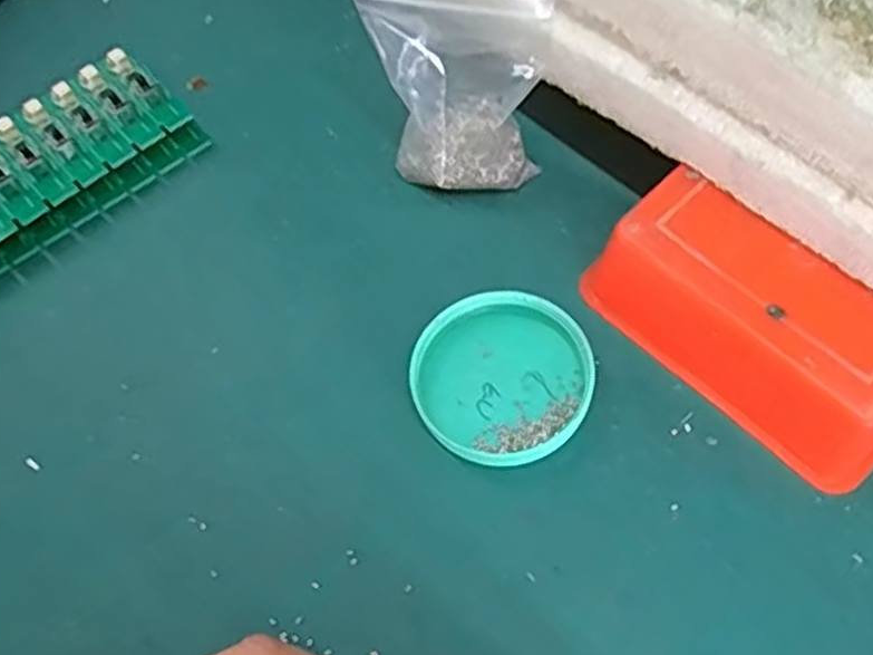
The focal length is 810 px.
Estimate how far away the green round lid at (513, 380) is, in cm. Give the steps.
Edge pixels: (407, 379), (596, 379)
Physical size ≈ 7.2 cm
Apparent size = 596 - 407 = 189 px
Distance from the camera = focal length * physical size / apparent size = 810 * 7.2 / 189 = 30.9 cm
